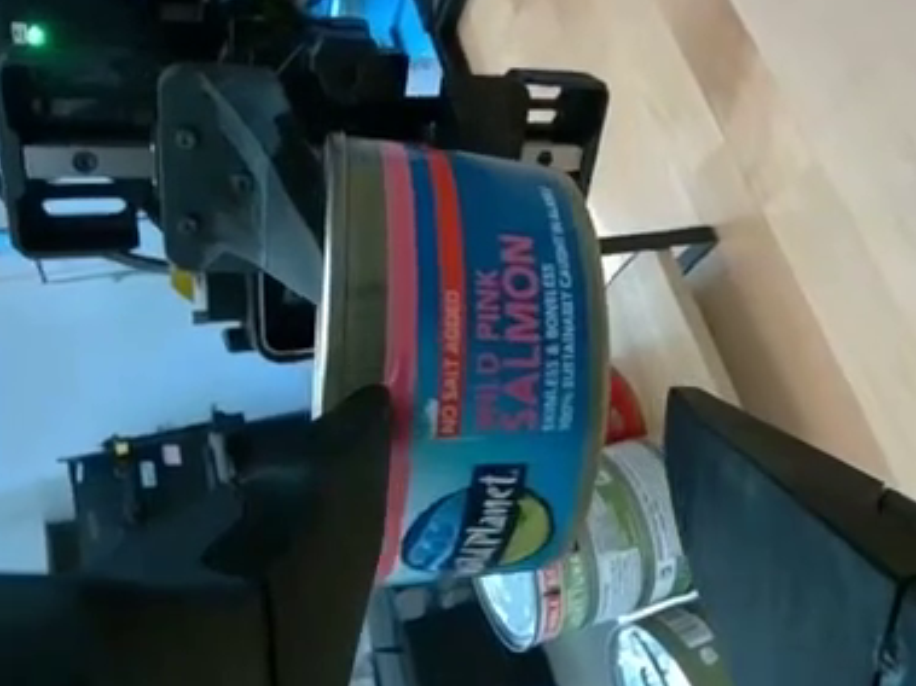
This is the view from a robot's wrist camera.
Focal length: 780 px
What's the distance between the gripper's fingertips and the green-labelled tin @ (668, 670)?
Approx. 33.0 centimeters.

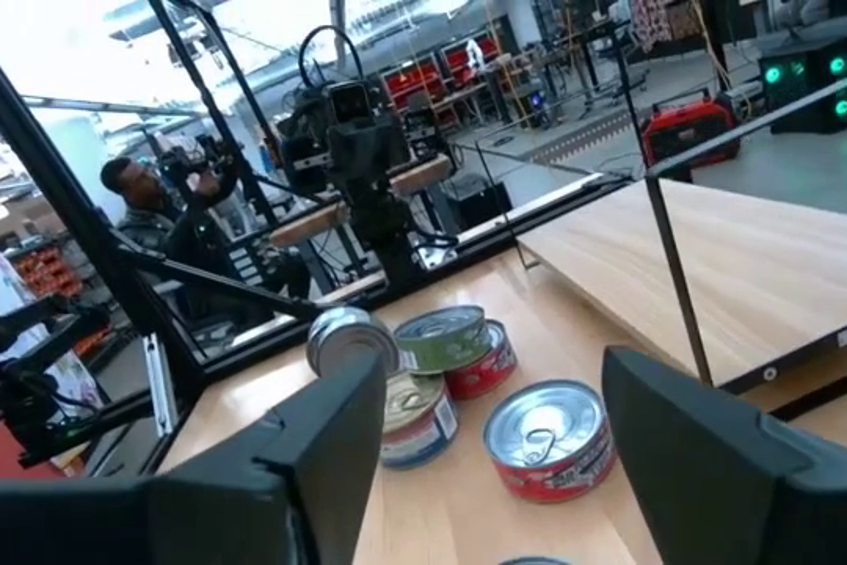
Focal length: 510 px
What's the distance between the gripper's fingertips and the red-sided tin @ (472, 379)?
Approx. 35.4 centimeters.

